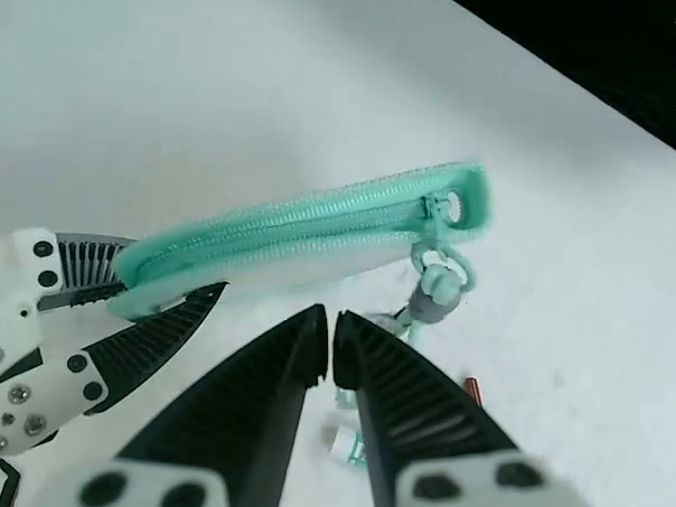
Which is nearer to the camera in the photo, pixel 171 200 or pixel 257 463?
pixel 257 463

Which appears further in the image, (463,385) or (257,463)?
(463,385)

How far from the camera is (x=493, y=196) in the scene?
1.355 ft

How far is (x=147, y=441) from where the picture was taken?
0.286 ft

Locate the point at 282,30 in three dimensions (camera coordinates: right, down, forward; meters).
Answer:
(-0.049, -0.196, 0.445)

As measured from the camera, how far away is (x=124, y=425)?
1.060 ft

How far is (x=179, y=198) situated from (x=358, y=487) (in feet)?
0.779

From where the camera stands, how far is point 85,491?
7.3 cm

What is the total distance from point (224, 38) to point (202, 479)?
1.399 ft

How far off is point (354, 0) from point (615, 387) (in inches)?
15.60

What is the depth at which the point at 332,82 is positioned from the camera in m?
0.433

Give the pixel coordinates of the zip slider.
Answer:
(441, 209)

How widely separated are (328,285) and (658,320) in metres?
0.262

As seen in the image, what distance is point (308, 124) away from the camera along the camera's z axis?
0.415 m

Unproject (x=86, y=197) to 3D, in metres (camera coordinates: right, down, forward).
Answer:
(-0.181, -0.040, 0.371)

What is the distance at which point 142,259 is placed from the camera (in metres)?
0.193

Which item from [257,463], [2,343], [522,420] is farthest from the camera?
[522,420]

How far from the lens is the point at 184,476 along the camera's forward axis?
0.252 feet
